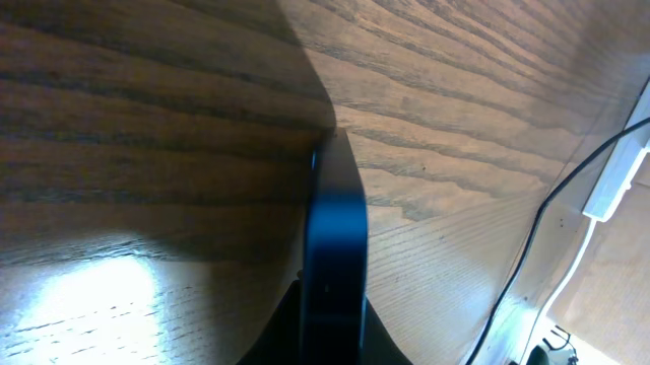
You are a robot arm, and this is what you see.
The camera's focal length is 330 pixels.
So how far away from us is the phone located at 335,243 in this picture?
~58mm
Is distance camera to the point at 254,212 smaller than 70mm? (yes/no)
No
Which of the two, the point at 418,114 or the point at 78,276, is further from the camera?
The point at 418,114
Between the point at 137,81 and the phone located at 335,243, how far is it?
~52mm
